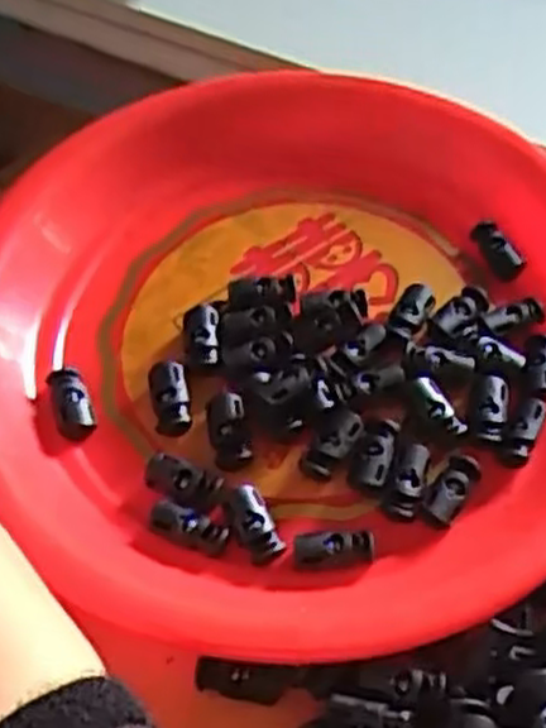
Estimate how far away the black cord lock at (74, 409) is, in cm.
35.5
